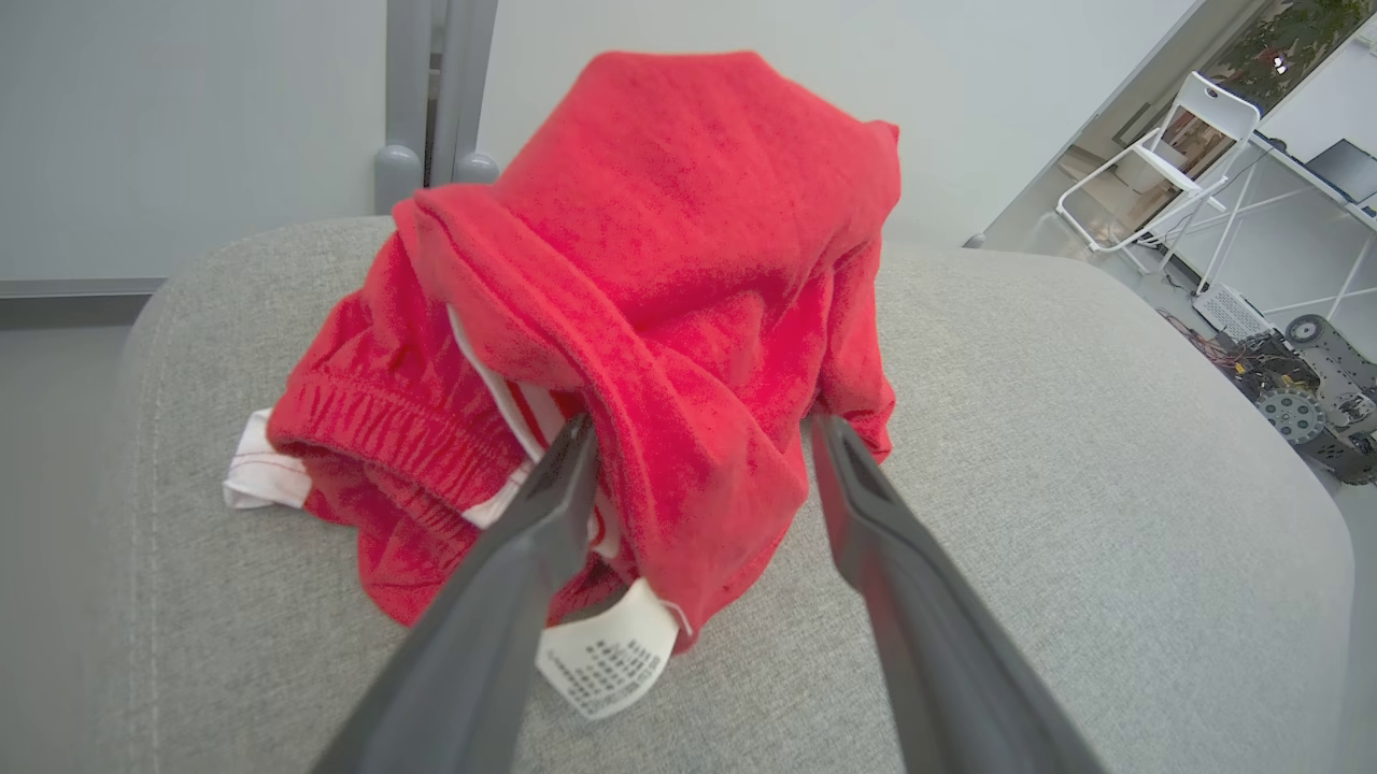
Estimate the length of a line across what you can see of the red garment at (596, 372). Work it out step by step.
Actual size ≈ 19.2 cm
Edges: (370, 593), (856, 121)
Size in pixels = √((856 - 370)² + (593 - 121)²) = 677 px
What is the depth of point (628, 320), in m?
0.109
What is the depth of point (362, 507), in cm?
15.6
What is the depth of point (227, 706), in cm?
14.0
